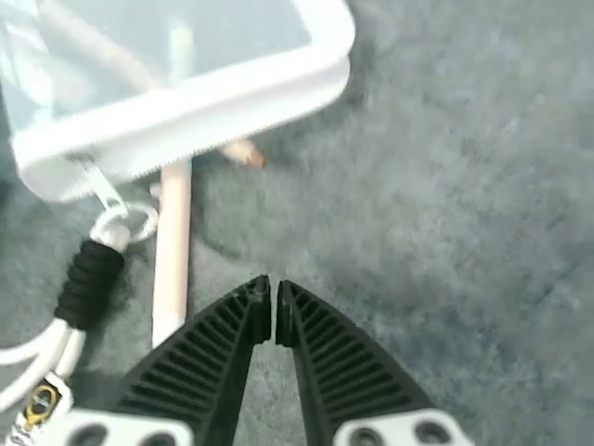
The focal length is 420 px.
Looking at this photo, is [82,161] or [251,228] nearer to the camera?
[82,161]

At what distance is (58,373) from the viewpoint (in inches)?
5.97

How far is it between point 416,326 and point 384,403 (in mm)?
86

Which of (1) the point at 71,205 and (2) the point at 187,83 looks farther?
(1) the point at 71,205

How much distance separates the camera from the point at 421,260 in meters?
0.171

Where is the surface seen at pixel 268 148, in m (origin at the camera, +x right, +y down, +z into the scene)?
(-0.016, -0.033, 0.181)

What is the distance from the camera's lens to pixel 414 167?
0.180m

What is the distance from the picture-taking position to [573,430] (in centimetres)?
15.7

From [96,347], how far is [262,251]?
7.4cm

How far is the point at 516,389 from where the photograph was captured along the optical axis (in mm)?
160

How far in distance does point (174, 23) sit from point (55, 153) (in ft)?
0.318

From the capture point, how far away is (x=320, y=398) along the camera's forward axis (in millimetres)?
86

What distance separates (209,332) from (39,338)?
0.091 m

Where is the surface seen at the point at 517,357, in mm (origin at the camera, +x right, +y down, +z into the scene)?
(82, 52, 163)

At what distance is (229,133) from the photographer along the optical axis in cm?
15.2

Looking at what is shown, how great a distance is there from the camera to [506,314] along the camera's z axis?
0.167 metres

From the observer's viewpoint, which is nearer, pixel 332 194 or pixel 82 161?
pixel 82 161

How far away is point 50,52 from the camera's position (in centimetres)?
17.9

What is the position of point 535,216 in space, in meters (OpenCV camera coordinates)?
(0.096, -0.003, 0.175)

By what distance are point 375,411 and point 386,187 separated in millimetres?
111
